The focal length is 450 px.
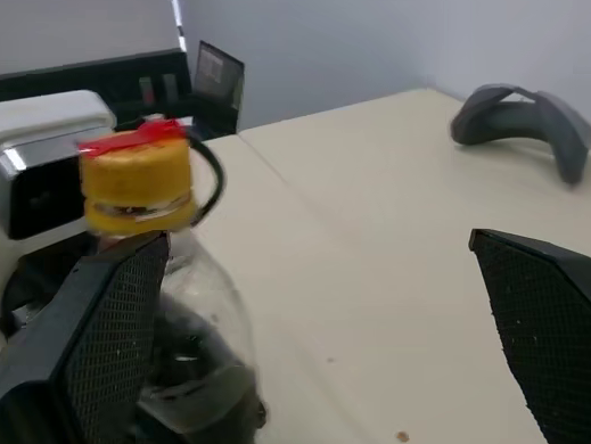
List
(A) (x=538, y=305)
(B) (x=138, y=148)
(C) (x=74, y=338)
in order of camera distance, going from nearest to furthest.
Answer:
1. (C) (x=74, y=338)
2. (A) (x=538, y=305)
3. (B) (x=138, y=148)

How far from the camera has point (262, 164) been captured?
2.027 feet

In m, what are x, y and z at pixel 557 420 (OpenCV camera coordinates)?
(0.043, 0.033, 0.076)

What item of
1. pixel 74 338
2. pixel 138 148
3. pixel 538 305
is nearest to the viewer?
pixel 74 338

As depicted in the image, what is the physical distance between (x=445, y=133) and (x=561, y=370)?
62.8 cm

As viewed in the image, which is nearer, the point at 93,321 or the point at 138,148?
the point at 93,321

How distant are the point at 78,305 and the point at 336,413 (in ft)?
0.913

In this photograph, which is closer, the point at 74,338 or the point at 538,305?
the point at 74,338

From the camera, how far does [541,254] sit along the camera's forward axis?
3.16 inches

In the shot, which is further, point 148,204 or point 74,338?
point 148,204

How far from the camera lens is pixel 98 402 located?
6.5 centimetres

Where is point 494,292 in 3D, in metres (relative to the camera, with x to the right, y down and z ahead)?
(0.041, 0.015, 0.096)

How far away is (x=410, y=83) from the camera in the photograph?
0.853 m

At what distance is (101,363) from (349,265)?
37.5cm

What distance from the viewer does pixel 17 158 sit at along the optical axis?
0.136 meters

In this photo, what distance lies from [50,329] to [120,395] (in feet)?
0.057

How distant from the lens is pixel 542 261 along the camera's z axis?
3.13 inches

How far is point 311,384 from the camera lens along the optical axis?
329mm

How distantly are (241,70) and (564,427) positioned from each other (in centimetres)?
84.6

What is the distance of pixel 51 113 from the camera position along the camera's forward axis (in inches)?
6.11

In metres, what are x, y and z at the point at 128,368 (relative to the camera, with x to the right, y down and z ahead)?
(-0.028, 0.025, 0.075)

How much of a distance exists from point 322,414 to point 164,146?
0.253m

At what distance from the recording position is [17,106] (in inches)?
6.02
